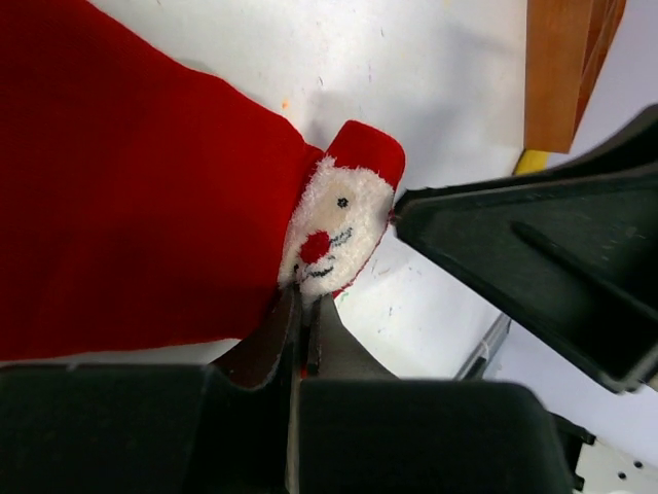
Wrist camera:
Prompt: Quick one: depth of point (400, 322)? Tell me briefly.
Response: 29.6cm from the camera.

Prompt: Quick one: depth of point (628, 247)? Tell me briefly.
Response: 11.7cm from the camera.

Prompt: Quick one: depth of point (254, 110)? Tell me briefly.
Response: 12.3cm from the camera.

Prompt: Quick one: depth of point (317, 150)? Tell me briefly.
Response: 14.5cm from the camera.

